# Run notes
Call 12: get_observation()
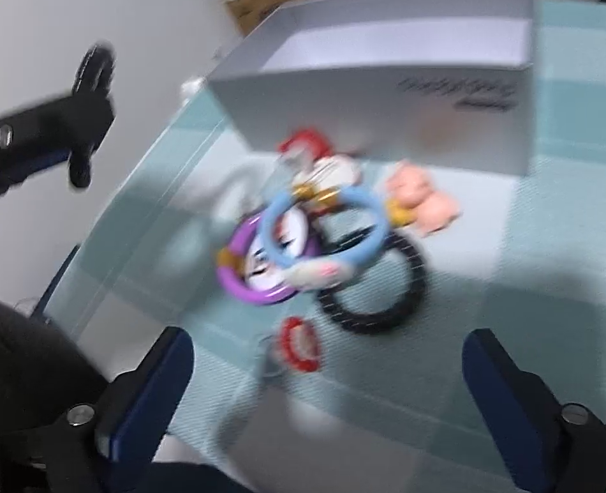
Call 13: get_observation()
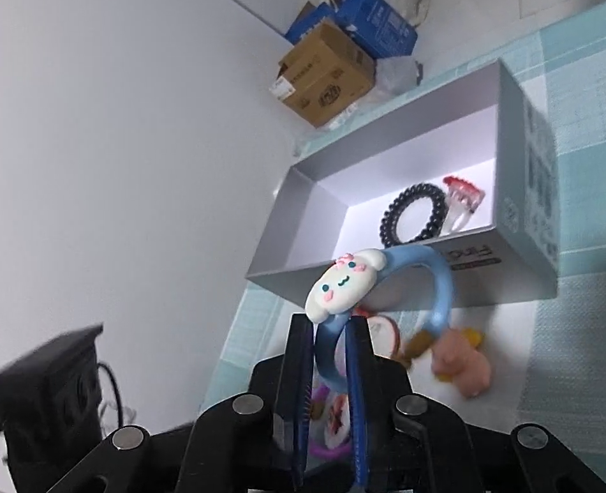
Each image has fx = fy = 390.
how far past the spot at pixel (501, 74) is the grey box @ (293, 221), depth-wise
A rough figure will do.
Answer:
139mm behind.
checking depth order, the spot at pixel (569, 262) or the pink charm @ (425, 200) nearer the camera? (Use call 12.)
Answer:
Looks like the spot at pixel (569, 262).
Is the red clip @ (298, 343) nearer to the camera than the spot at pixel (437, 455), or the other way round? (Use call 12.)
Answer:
The spot at pixel (437, 455) is in front.
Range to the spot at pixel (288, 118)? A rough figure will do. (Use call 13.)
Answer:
Depth: 1274mm.
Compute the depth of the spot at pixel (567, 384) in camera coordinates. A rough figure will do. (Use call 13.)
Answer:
It's 121mm away.
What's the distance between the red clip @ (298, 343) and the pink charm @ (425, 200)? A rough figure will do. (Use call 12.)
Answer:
Somewhere around 80mm.
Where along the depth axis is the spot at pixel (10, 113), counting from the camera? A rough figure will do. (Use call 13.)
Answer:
Depth: 791mm.
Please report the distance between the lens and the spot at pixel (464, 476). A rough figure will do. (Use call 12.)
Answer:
The depth is 107mm.
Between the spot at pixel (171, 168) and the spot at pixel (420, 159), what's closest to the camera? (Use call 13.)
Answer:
The spot at pixel (420, 159) is the nearer one.
